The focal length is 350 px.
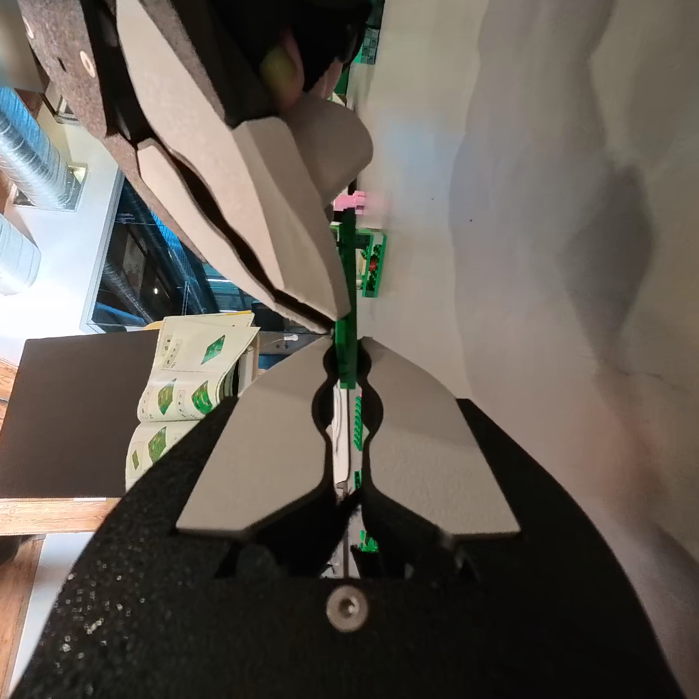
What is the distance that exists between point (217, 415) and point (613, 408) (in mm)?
107

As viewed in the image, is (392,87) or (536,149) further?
(392,87)

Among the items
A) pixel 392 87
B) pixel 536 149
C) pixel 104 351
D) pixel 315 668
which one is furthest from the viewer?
pixel 104 351

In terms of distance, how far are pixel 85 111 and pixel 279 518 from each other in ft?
0.503

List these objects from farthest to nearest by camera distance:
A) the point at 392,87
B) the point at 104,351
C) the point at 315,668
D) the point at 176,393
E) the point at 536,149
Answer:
the point at 104,351, the point at 176,393, the point at 392,87, the point at 536,149, the point at 315,668

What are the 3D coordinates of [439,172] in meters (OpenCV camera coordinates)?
(0.056, -0.110, 0.227)

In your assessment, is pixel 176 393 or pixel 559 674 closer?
pixel 559 674

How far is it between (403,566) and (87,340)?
69.3 cm

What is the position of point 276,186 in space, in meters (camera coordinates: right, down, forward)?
(-0.019, -0.040, 0.089)

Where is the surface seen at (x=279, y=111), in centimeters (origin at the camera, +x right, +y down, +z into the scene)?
(-1.9, -6.4, 9.8)

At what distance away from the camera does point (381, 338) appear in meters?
0.349

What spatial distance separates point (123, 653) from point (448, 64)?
29.0cm

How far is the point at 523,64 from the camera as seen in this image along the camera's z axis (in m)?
0.148

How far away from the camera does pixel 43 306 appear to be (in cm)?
265.9

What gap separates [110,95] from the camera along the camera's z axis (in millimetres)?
112

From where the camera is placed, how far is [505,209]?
0.506 feet

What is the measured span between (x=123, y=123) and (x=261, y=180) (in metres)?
0.069

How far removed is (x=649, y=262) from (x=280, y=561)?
0.113 m

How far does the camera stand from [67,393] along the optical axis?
0.603 meters

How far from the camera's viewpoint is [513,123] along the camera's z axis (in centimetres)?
15.3

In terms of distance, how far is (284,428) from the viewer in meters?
0.084

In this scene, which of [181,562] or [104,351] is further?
[104,351]

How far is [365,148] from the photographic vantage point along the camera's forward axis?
11.7cm
